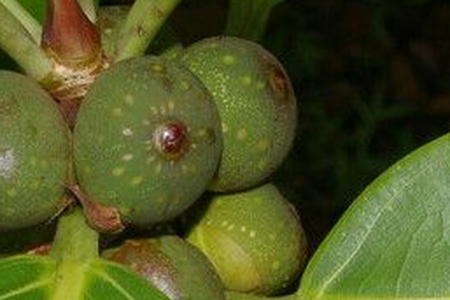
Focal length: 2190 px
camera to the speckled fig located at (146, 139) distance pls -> about 10.8 inches
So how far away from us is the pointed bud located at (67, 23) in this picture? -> about 11.3 inches
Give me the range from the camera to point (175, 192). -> about 11.0 inches
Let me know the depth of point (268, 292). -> about 12.1 inches
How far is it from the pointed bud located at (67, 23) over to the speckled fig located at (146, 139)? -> about 0.9 inches
